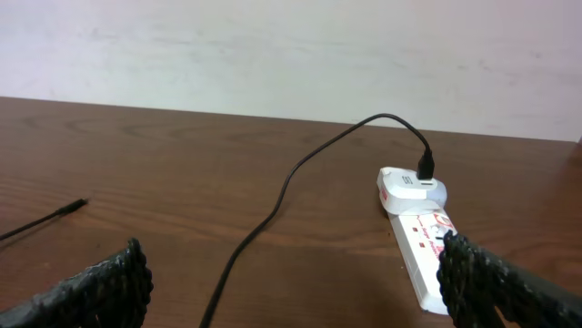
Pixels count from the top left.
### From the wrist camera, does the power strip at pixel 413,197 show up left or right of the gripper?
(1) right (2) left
1

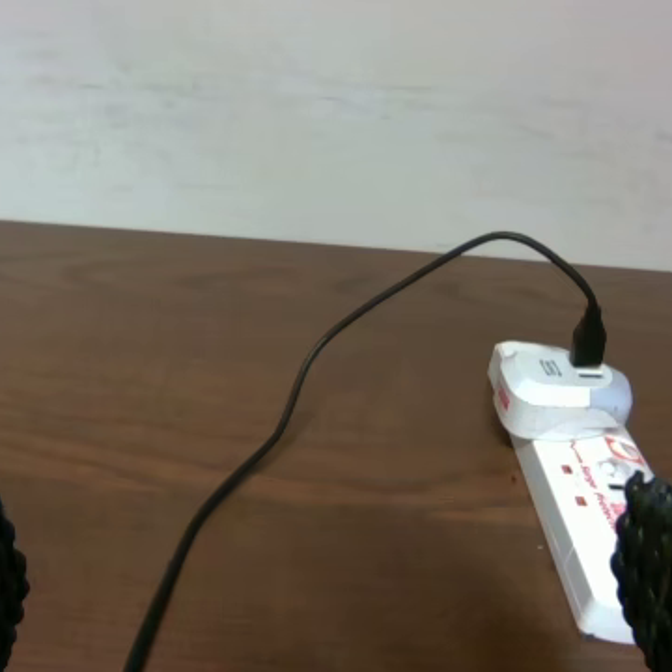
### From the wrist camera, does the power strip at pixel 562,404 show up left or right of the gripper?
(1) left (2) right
2

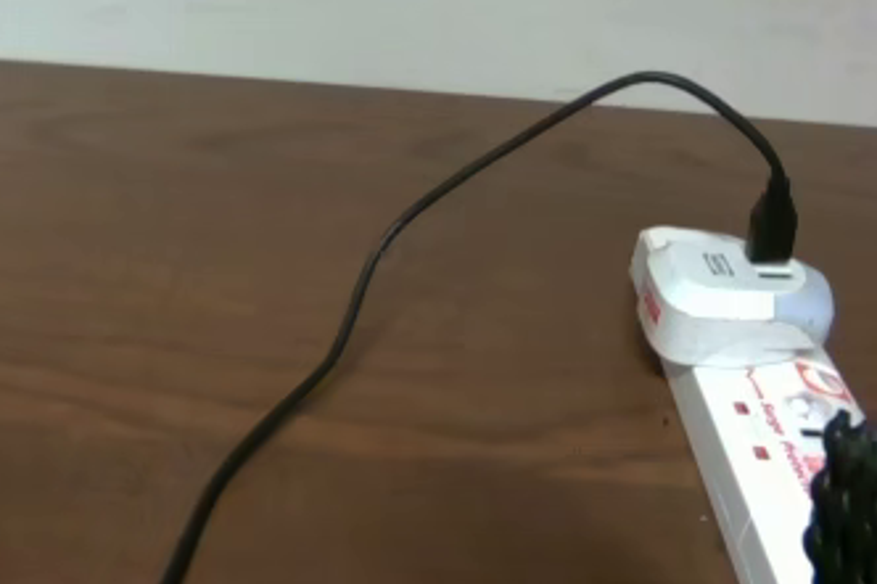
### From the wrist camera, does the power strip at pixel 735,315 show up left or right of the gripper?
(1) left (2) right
2

